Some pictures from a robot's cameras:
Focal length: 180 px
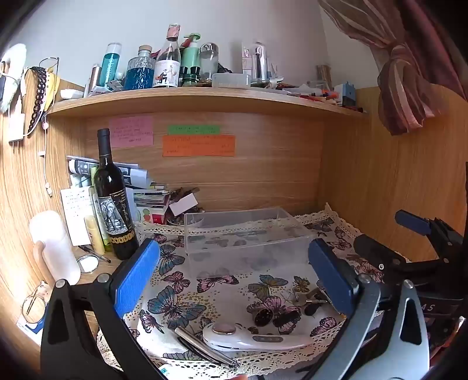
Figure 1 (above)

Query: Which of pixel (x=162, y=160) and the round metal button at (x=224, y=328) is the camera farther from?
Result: Pixel (x=162, y=160).
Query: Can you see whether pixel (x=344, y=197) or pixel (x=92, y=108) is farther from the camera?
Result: Pixel (x=344, y=197).
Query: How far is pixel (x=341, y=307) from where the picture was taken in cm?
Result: 5.7 cm.
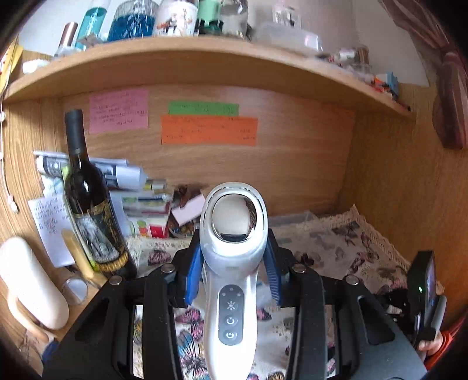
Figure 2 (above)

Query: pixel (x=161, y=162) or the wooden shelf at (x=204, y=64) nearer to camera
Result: The wooden shelf at (x=204, y=64).
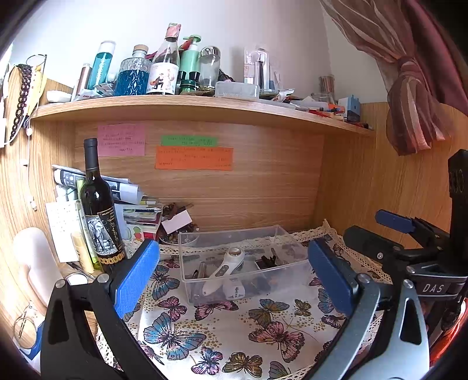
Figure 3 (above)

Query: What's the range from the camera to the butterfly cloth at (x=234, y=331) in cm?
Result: 22.3 cm.
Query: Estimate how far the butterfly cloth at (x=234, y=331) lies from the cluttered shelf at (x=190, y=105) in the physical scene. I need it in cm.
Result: 35.3 cm.
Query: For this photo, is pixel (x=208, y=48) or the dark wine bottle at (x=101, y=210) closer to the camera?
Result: The dark wine bottle at (x=101, y=210).
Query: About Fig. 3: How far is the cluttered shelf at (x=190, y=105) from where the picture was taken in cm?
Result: 23.2 cm.
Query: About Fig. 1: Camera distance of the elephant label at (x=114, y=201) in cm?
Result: 30.1 cm.
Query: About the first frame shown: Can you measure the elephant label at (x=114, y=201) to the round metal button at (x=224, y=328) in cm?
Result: 30.1 cm.
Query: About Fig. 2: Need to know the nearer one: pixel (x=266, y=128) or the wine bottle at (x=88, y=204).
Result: The wine bottle at (x=88, y=204).
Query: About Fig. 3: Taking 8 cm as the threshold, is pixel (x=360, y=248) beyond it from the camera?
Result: Yes.
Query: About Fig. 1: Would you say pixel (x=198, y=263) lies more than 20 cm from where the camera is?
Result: Yes.
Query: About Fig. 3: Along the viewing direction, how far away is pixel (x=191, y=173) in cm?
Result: 47.1 cm.
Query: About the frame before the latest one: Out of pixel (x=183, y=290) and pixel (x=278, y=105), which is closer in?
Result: Pixel (x=183, y=290).
